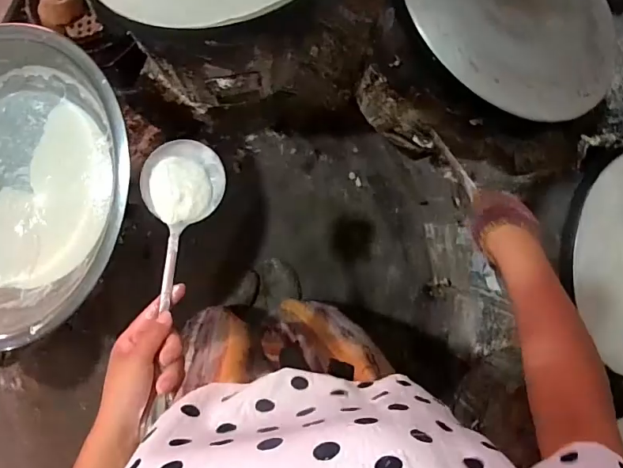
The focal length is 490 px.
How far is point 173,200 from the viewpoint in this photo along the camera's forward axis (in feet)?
1.698

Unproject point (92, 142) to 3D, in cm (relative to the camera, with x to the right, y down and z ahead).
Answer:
(-40.1, -18.2, 82.9)

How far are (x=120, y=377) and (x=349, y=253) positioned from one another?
108.7 cm

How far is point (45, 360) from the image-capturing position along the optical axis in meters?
1.332

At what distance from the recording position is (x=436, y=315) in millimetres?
1419

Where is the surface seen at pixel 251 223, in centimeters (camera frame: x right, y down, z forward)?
(-17.7, -3.1, 143.0)

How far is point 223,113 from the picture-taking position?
1.271 m

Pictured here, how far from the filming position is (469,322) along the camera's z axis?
47.18 inches

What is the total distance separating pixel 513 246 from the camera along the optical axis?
48.1 cm

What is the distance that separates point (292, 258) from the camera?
145.4 cm

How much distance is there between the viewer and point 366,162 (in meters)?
1.422

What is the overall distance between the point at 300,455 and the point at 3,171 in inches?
33.42

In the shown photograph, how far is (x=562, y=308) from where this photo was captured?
1.369 feet

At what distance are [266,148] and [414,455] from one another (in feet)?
3.850

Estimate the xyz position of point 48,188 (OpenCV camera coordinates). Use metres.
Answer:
(-0.492, -0.102, 0.820)
